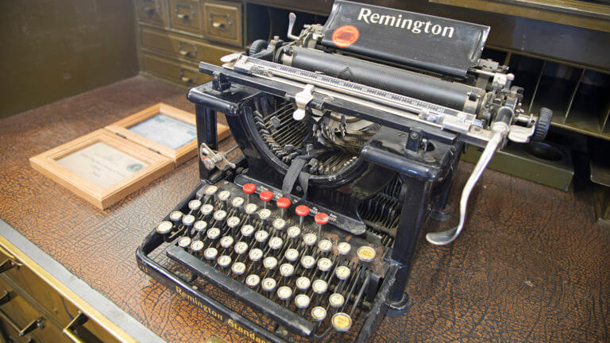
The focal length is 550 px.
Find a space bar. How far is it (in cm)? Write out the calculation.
Position in the image: (242, 291)
Edges: (167, 248), (310, 333)
Size in the image = sqrt((310 - 167)^2 + (333 - 248)^2) = 166 px
Physical size ≈ 16.2 cm
Depth = focal length * physical size / size in the image = 550 * 16.2 / 166 = 53.7 cm
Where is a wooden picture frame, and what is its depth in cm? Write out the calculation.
Position in the image: (90, 186)
Edges: (32, 167), (172, 168)
Size in the image = sqrt((172 - 32)^2 + (168 - 167)^2) = 140 px
Physical size ≈ 19.3 cm
Depth = focal length * physical size / size in the image = 550 * 19.3 / 140 = 75.8 cm
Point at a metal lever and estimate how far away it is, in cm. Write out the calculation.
Position in the image: (470, 185)
Edges: (440, 244), (503, 123)
Size in the image = sqrt((503 - 440)^2 + (244 - 123)^2) = 136 px
Physical size ≈ 12.3 cm
Depth = focal length * physical size / size in the image = 550 * 12.3 / 136 = 49.7 cm
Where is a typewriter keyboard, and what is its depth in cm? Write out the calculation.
Position in the image: (276, 256)
Edges: (171, 213), (372, 294)
Size in the image = sqrt((372 - 171)^2 + (294 - 213)^2) = 217 px
Physical size ≈ 22.8 cm
Depth = focal length * physical size / size in the image = 550 * 22.8 / 217 = 57.8 cm
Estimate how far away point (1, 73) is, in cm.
87.1
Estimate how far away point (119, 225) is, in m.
0.68
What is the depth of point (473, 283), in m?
0.63
